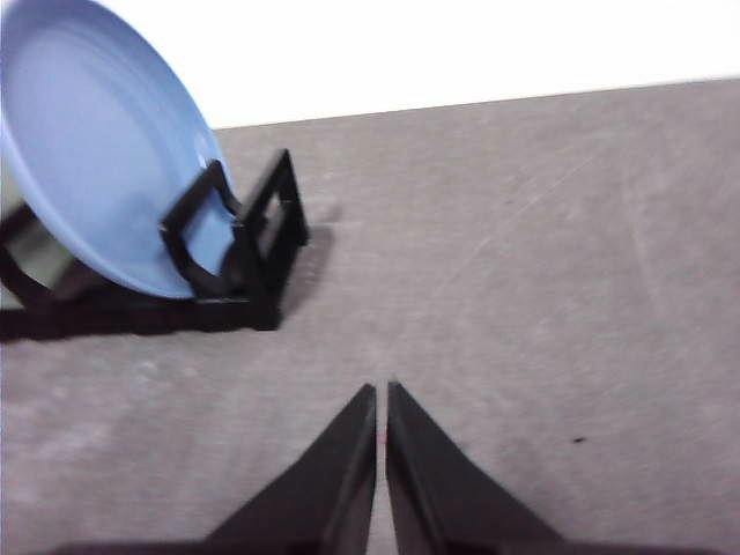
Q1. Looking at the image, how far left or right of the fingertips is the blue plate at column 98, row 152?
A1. From here, 17.9 cm to the left.

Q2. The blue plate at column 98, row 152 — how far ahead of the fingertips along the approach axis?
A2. I'd say 23.6 cm.

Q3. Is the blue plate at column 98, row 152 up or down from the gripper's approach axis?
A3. Move up.

